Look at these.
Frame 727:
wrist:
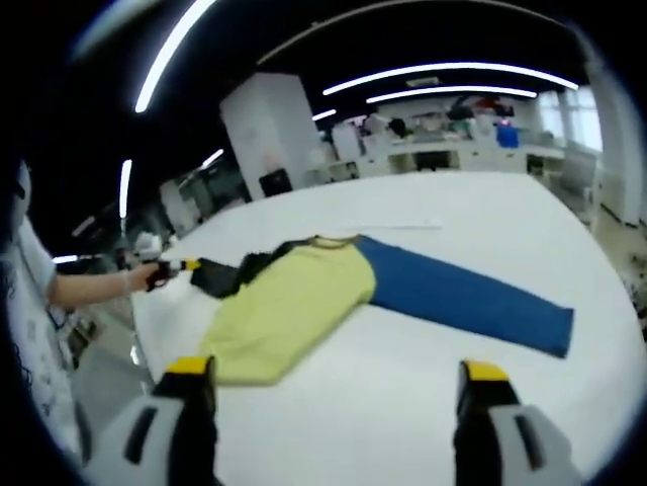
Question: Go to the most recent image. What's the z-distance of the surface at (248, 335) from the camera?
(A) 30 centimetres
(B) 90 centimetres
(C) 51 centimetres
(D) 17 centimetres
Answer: A

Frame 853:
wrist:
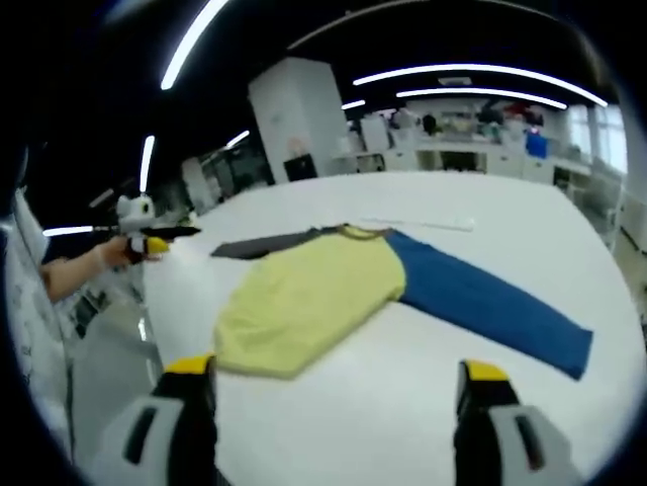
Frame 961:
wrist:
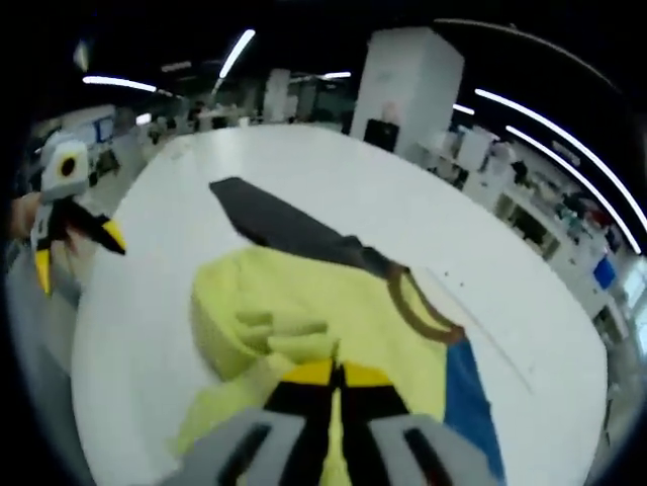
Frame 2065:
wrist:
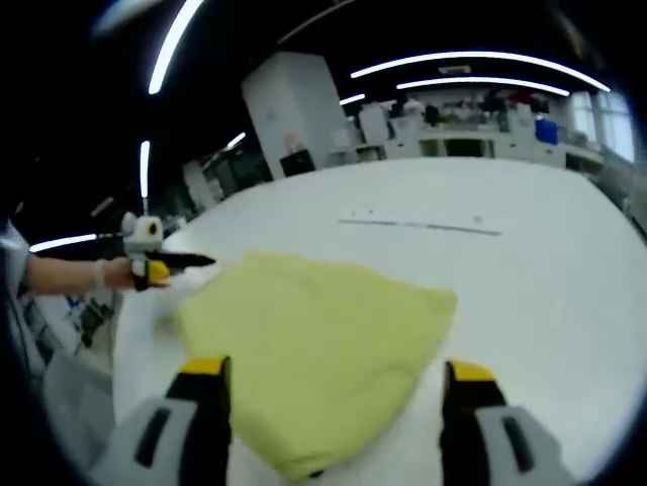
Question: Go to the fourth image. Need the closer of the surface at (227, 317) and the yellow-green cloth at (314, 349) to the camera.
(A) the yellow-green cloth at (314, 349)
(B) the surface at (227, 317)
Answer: A

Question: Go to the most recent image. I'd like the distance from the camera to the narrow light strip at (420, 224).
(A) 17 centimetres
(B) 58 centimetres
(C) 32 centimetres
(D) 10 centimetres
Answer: C

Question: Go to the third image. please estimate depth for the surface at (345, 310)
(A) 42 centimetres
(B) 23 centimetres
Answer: B

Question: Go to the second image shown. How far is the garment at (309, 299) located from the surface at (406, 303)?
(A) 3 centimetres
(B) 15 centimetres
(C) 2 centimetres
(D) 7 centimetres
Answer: B

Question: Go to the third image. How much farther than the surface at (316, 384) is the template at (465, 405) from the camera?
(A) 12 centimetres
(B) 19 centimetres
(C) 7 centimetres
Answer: C

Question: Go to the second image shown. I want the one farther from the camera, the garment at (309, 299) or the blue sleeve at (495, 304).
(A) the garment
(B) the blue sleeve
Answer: A

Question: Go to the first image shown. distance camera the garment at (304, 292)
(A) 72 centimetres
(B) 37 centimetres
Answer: B

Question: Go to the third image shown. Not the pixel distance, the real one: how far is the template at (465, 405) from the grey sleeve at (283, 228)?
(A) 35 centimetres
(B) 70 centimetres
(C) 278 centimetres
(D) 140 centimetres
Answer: A

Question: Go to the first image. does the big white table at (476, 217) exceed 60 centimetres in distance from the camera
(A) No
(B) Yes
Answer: A

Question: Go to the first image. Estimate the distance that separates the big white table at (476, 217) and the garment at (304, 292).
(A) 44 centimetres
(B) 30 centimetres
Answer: A

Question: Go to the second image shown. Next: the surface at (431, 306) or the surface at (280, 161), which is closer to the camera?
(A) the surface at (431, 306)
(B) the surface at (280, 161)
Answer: A

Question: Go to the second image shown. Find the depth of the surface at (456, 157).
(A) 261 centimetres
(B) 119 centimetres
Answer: A

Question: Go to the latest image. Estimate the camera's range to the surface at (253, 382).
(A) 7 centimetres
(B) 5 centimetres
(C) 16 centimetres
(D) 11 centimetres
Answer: C

